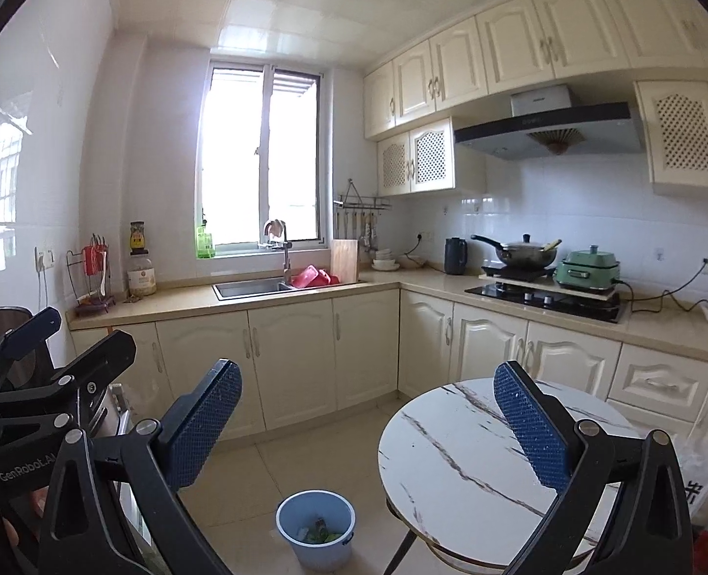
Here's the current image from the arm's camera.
Checking: how far is the kettle at column 455, row 255 from my camera right now in cm? Roughly is fine. Number only.
=> 184
Estimate the camera's range to the wok at column 522, row 252. (in cm) Roughly is fine. Number only.
=> 119
Which one is deeper in the image, the spot at pixel column 601, row 188 or the spot at pixel column 476, row 415?
=> spot at pixel column 601, row 188
nearer the camera? the spot at pixel column 309, row 82 or the spot at pixel column 138, row 408
=> spot at pixel column 138, row 408
closer one? the hob at column 547, row 297 / the spot at pixel column 529, row 217
=> hob at column 547, row 297
depth from camera for the spot at pixel column 353, row 16
(in cm) Roughly is fine. Number only.
=> 125
Give me the range from the camera to the spot at pixel column 432, row 530. (in cm) Roughly is fine. Number only.
=> 31
